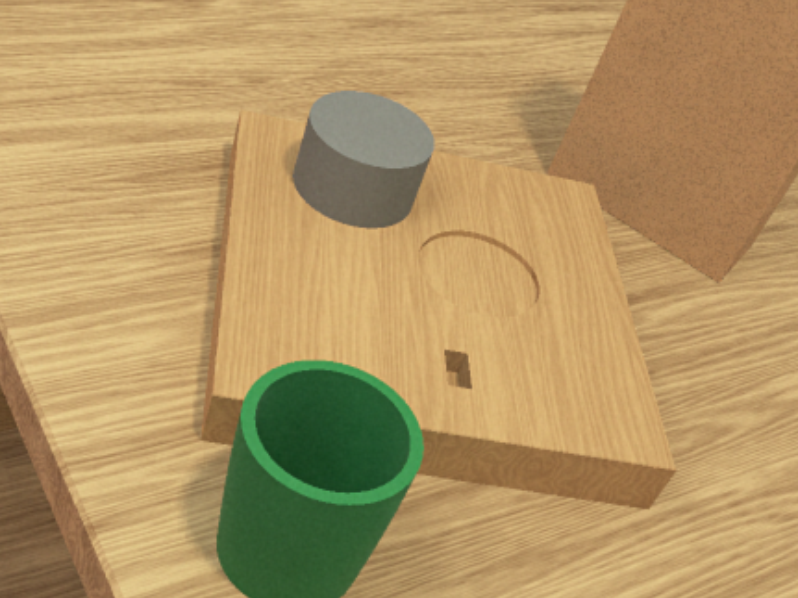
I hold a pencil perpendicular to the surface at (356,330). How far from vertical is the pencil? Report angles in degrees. roughly 0 degrees
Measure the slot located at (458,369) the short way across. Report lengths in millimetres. roughly 10 millimeters
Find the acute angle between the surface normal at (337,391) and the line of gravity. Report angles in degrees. roughly 89 degrees
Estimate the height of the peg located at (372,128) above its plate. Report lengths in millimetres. roughly 32 millimeters
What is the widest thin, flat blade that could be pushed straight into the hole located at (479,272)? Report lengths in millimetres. roughly 54 millimeters
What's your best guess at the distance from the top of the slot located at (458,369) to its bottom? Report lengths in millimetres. roughly 11 millimeters
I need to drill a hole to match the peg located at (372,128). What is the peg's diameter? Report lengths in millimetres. roughly 55 millimeters
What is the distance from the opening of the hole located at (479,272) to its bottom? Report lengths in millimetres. roughly 3 millimeters
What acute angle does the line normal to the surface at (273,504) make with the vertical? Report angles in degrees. roughly 88 degrees
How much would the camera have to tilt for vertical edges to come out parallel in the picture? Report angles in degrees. roughly 39 degrees
